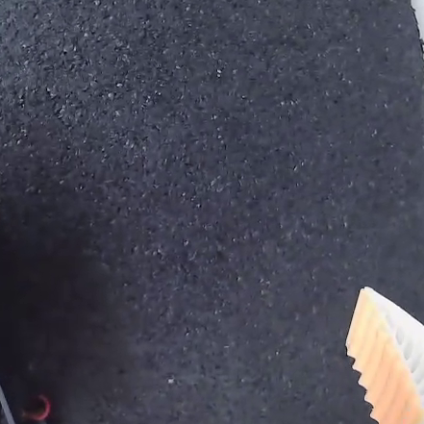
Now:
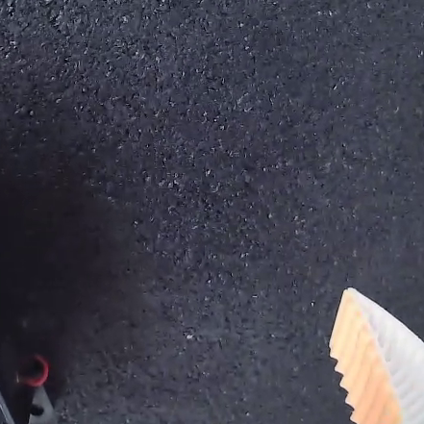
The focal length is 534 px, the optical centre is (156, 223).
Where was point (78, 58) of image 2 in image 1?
[78, 146]
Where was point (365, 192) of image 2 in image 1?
[322, 257]
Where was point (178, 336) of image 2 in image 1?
[160, 380]
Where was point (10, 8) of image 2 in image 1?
[20, 100]
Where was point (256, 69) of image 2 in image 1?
[226, 155]
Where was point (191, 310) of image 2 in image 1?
[172, 358]
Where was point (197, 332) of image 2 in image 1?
[177, 377]
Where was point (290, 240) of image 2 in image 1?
[257, 299]
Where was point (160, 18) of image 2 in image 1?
[146, 113]
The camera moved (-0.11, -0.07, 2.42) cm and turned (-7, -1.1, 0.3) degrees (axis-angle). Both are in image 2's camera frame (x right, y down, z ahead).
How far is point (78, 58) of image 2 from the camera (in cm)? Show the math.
Same point in image 1: (78, 146)
Lens distortion: too large to triangulate
Estimated depth ≈ 11.0 cm
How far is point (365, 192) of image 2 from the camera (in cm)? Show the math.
Same point in image 1: (322, 257)
Lens distortion: too large to triangulate
Estimated depth ≈ 12.4 cm
